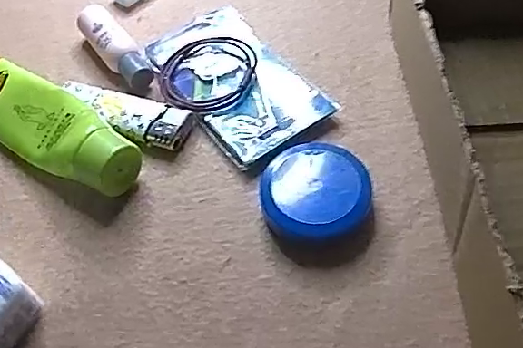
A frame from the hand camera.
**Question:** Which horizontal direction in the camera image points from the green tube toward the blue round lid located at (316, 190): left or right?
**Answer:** right

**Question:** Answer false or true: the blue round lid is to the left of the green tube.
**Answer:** false

